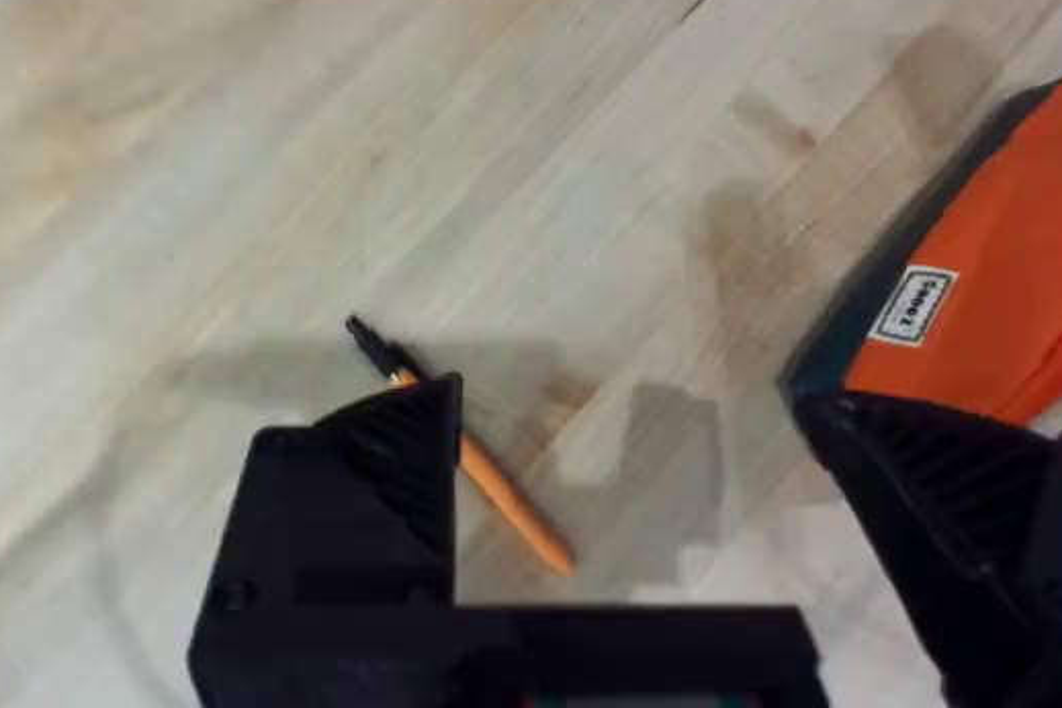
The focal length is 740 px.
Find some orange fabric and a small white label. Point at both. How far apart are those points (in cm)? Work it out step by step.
Orange fabric: pixel (1026, 238), depth ≈ 28.6 cm
Small white label: pixel (903, 322), depth ≈ 30.8 cm
Offset in the image plane ≈ 4.6 cm
Depth offset = 30.8 - 28.6 = 2.2 cm
Distance = sqrt(offset in the image plane^2 + depth offset^2) = sqrt(4.6^2 + 2.2^2) = 5.1 cm
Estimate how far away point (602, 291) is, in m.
0.345
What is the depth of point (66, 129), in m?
0.334
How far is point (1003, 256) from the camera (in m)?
0.290
